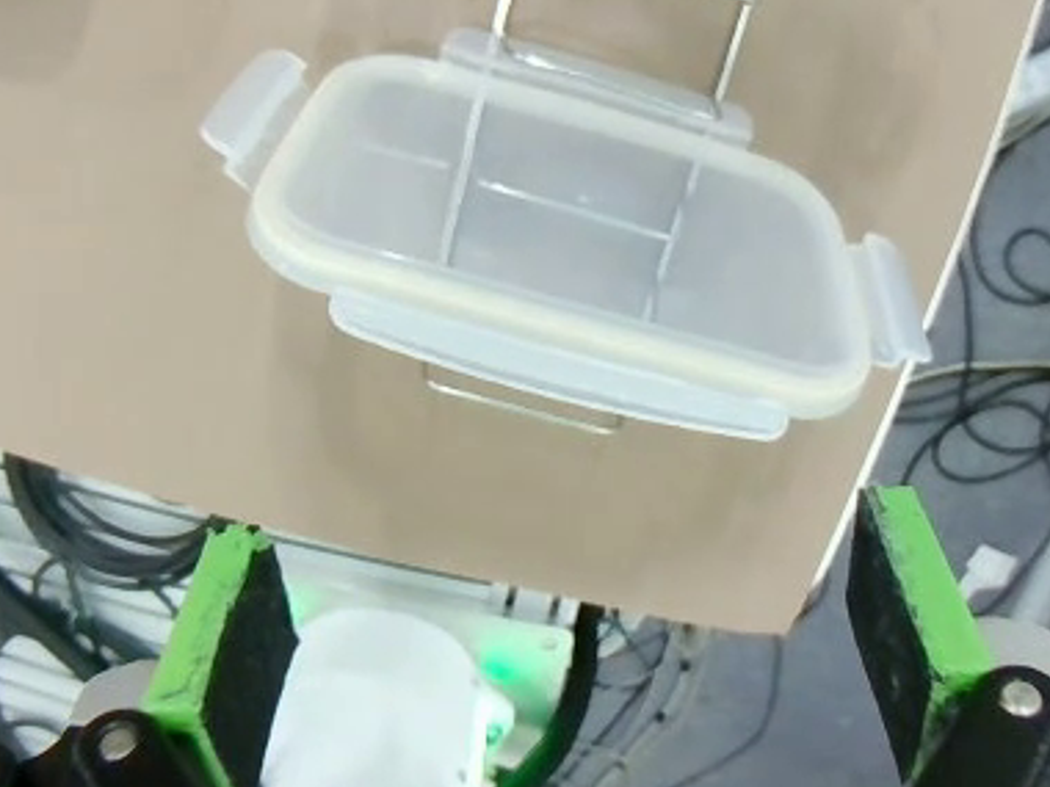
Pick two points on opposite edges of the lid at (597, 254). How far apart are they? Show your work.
True size ≈ 22.6 cm
Endpoints: (216, 148), (924, 345)
Size in pixels = √((924 - 216)² + (345 - 148)²) = 735 px
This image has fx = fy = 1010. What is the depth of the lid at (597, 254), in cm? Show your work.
Depth = focal length · true size / size in pixels = 1010 · 22.6 / 735 = 31.1 cm
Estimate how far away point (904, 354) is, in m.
0.31
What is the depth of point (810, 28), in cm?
38.5
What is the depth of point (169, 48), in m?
0.38
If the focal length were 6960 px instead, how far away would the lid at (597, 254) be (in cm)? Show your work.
Depth = focal length · true size / size in pixels = 6960 · 22.6 / 735 = 214.0 cm
